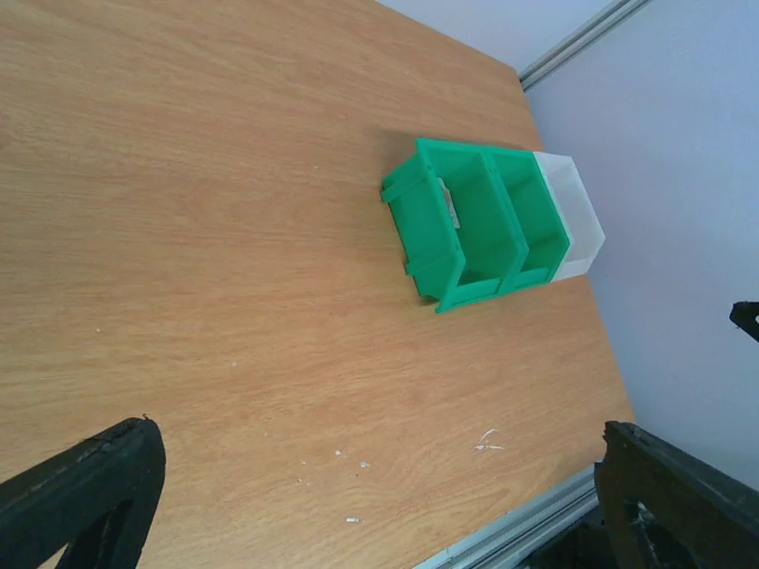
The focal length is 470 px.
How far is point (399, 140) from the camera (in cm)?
59.7
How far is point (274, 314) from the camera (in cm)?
40.5
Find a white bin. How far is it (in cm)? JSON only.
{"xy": [575, 212], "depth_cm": 71.1}
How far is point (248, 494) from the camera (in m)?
0.34
